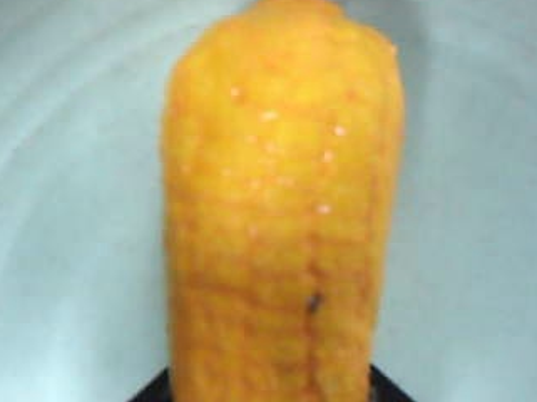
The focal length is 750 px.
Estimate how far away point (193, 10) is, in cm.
13.4
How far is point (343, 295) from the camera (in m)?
0.107
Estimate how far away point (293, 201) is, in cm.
10.3
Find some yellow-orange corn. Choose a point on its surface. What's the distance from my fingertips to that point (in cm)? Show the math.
Where the fingertips would meet: pixel (270, 386), depth: about 13.4 cm
Yellow-orange corn: pixel (281, 133), depth: about 10.4 cm
Ahead = object depth - fingertip depth = 10.4 - 13.4 = -3.0 cm
Right of the fingertips: about 0.2 cm
Down from the fingertips: about -4.1 cm
Distance = sqrt(ahead^2 + right^2 + down^2) = sqrt((-3.0)^2 + 0.2^2 + (-4.1)^2) = 5.1 cm
